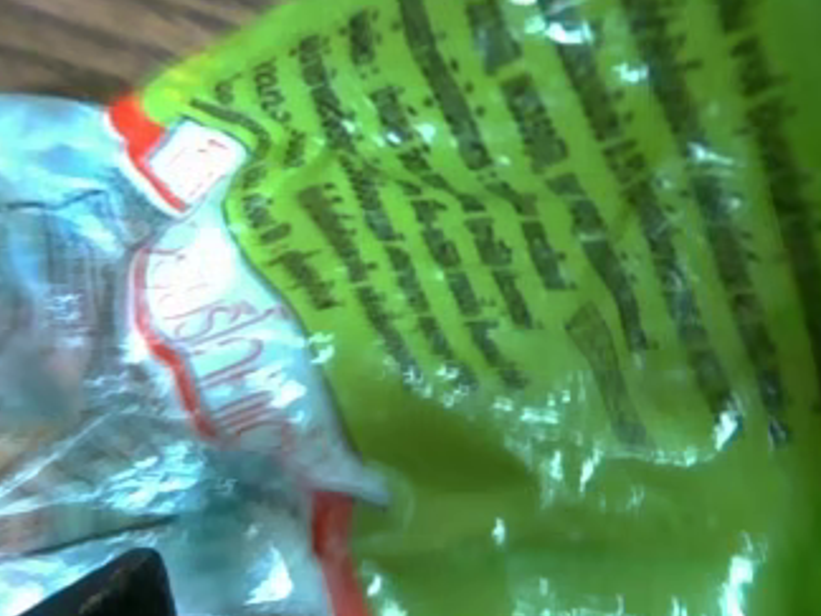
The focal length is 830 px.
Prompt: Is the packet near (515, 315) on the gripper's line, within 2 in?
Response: yes

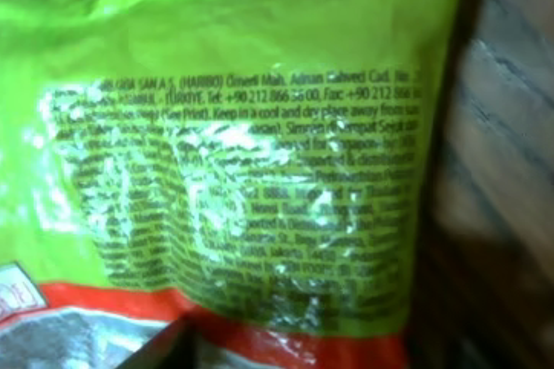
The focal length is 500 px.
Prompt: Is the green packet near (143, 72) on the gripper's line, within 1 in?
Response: no

